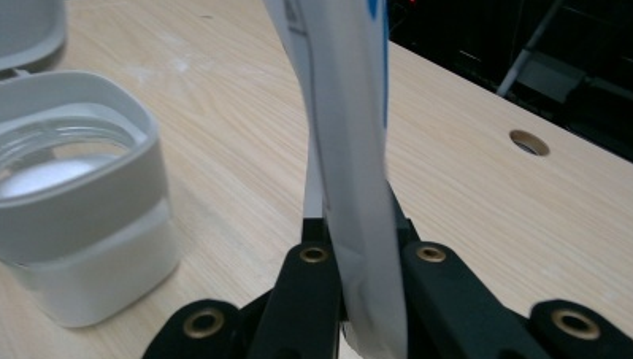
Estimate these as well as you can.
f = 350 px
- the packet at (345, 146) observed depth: 2.2 inches
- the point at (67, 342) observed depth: 7.0 inches
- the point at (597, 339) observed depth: 2.1 inches
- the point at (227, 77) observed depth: 15.1 inches
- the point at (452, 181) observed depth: 12.9 inches
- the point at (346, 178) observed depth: 2.3 inches
